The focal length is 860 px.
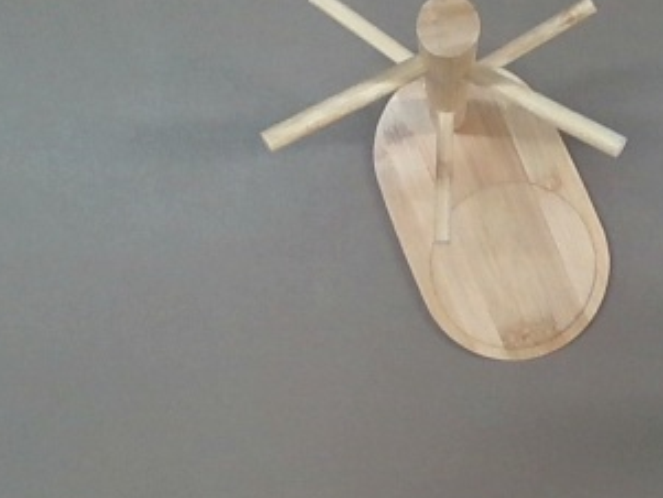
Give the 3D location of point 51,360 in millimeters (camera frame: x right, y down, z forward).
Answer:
(-204, 84, 659)

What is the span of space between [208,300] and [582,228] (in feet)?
0.91

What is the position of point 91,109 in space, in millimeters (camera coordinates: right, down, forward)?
(-168, -98, 649)

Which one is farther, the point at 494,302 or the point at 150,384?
the point at 150,384

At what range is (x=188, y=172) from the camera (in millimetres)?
642

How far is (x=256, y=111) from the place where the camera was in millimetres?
634

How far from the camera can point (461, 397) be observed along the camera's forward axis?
2.042 ft

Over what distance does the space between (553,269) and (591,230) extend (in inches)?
1.54

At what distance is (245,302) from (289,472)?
0.13 m

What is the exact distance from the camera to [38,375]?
661mm

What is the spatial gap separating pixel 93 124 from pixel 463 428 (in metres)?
0.35

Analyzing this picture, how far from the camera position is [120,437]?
655 mm

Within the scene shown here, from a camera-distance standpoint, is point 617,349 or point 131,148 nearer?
point 617,349

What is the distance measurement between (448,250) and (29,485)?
1.184 feet

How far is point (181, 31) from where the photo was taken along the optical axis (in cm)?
63.9

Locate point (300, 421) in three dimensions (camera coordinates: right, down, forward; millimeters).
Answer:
(-22, 129, 638)

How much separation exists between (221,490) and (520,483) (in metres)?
0.23

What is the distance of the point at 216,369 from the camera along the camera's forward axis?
64.4cm

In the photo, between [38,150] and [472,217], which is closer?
[472,217]

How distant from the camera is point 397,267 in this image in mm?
625

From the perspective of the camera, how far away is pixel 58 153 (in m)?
0.65
